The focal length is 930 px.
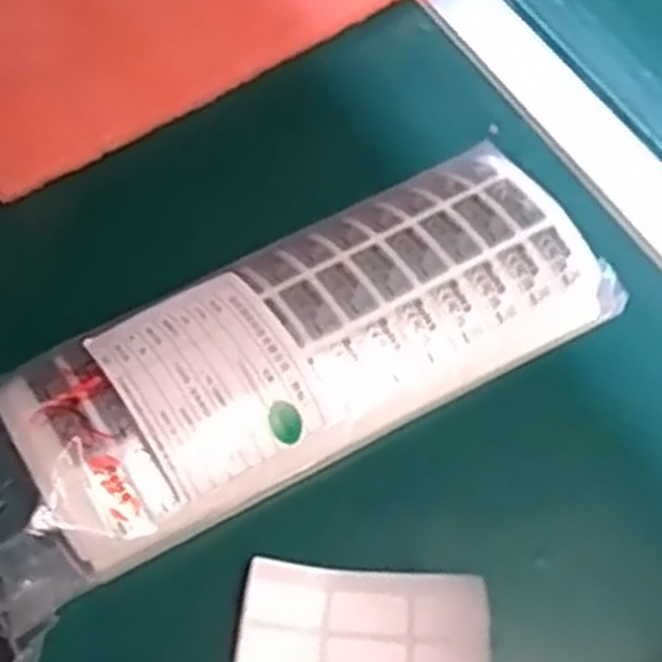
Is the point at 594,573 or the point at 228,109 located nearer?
the point at 594,573

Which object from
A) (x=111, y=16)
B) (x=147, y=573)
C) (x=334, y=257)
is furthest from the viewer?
(x=111, y=16)

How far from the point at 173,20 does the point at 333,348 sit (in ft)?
0.700

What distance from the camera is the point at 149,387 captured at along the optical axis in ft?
1.254

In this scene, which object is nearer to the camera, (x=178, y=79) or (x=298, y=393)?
(x=298, y=393)

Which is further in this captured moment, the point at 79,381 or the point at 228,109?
the point at 228,109

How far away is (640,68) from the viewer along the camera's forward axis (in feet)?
3.963

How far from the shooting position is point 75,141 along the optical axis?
1.549 ft

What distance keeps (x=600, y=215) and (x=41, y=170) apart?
0.277 m

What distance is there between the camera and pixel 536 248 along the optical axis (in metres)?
0.438

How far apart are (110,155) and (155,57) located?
0.190ft

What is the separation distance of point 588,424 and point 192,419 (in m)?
0.179

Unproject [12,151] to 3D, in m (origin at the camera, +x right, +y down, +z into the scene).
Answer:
(-0.155, -0.087, 0.459)

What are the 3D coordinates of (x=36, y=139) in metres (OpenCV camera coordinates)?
(-0.145, -0.093, 0.463)

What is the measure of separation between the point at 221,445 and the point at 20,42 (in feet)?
0.741

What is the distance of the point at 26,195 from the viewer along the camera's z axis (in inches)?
18.39

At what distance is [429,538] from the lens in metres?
0.401

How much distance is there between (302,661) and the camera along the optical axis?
36.6cm

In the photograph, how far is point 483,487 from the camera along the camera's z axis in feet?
1.341

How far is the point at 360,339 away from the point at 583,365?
0.108 meters

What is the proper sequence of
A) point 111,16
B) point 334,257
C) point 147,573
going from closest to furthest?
point 147,573 < point 334,257 < point 111,16

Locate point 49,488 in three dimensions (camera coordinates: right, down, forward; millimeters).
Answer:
(-110, 62, 358)

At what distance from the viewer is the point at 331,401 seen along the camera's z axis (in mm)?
397
